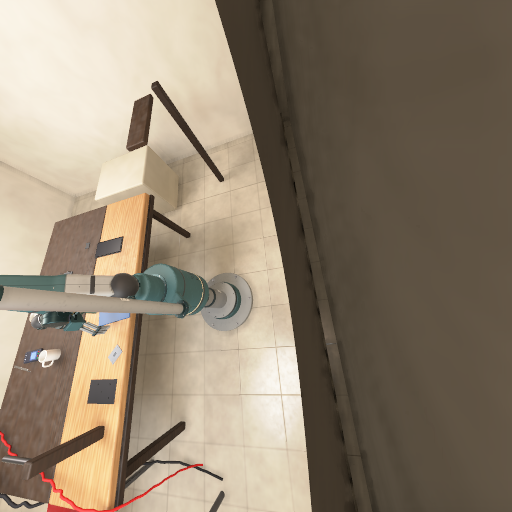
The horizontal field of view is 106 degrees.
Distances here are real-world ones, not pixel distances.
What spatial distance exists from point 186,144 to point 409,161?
2987mm

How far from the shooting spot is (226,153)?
2.538m

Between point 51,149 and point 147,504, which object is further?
point 51,149

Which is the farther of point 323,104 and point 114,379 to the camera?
point 114,379

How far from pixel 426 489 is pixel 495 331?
32.8cm

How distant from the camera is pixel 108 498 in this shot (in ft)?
3.281

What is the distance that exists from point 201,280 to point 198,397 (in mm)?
1195

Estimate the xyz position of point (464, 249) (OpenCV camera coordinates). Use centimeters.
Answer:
(13.5, -0.4, 12.4)

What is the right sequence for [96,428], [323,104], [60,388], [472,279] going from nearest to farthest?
1. [472,279]
2. [323,104]
3. [96,428]
4. [60,388]

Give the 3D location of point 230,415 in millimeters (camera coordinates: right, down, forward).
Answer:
(-215, 1343, 1613)

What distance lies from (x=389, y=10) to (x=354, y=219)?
0.260 m

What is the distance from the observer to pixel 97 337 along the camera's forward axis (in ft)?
4.359

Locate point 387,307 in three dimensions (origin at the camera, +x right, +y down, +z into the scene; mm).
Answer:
(192, 75, 280)

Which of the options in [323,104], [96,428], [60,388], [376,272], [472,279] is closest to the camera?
[472,279]

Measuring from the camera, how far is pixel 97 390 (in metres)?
1.198

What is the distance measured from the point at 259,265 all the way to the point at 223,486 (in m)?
1.770

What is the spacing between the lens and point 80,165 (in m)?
2.731

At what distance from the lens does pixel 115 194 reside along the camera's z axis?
6.975 ft

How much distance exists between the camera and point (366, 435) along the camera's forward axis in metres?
0.791

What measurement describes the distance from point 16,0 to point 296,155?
2.433 meters

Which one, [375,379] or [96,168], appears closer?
[375,379]

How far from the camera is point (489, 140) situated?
9.6 cm

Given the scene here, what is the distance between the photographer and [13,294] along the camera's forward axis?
435mm
